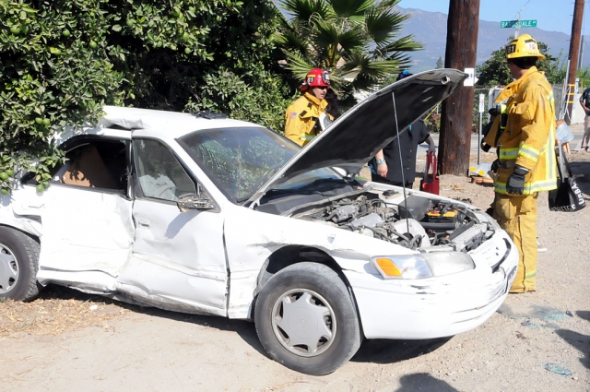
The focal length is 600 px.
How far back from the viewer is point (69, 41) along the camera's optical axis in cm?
502

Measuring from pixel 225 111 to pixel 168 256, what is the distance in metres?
3.93

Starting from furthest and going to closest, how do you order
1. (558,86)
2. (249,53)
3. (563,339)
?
(558,86), (249,53), (563,339)

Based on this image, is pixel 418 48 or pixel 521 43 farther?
pixel 418 48

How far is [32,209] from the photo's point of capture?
15.9ft

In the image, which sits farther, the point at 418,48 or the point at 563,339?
the point at 418,48

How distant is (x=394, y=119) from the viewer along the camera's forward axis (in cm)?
489

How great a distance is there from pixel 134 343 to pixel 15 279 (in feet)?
4.48

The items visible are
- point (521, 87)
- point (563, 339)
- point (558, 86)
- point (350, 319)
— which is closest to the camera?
point (350, 319)

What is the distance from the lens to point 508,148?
526cm

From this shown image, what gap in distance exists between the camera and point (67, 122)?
4.86 m

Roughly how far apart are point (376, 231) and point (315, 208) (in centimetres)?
58

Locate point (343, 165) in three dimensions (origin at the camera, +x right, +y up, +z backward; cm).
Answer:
(41, 26, -503)

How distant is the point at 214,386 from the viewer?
146 inches

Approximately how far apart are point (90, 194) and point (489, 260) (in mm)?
3056

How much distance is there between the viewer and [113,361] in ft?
13.2

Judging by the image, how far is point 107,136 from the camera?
16.0 ft

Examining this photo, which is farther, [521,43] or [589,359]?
[521,43]

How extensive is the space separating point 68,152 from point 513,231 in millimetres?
3936

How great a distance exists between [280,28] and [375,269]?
6571 millimetres

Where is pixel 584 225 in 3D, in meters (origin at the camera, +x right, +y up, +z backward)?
(3.73, -0.38, -7.69)

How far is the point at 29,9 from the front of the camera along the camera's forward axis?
4.46 m

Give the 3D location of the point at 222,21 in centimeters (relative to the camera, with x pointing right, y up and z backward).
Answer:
(-91, 219, -750)
